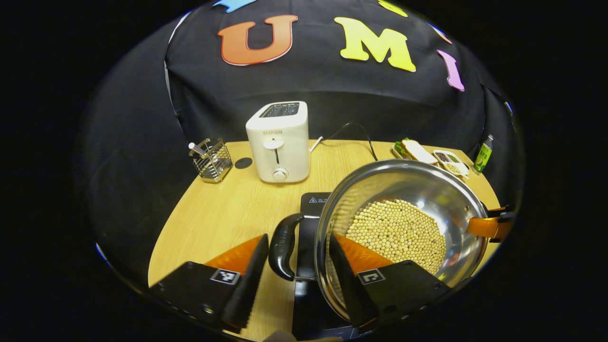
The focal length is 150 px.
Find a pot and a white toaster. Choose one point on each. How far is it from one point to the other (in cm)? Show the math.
Pot: pixel (410, 181), depth ≈ 18.9 cm
White toaster: pixel (277, 126), depth ≈ 24.4 cm
Offset in the image plane ≈ 23.2 cm
Depth offset = 24.4 − 18.9 = 5.5 cm
Total distance = √(offset in the image plane² + depth offset²) = √(23.2² + 5.5²) = 23.8 cm
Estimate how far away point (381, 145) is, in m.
0.482
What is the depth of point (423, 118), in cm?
48.0
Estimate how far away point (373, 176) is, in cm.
18.1
